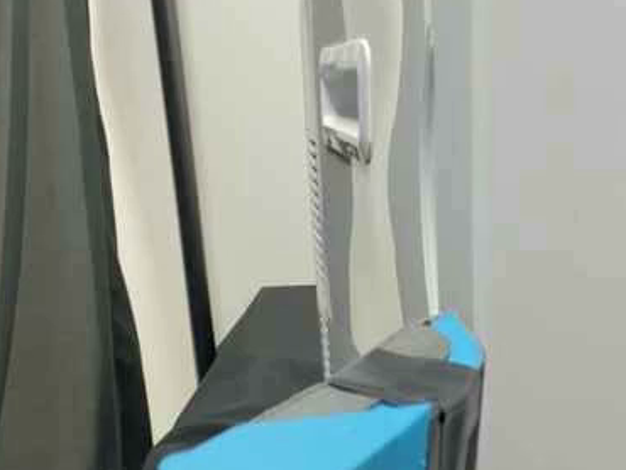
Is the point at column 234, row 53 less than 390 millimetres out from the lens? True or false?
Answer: False.
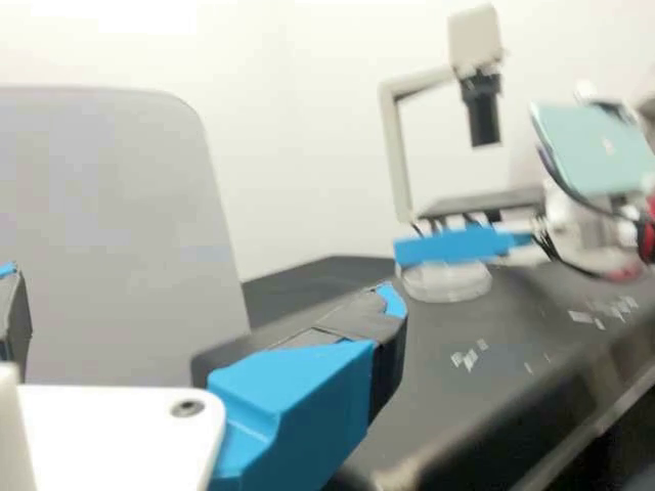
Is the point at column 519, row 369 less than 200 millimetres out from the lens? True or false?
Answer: False.
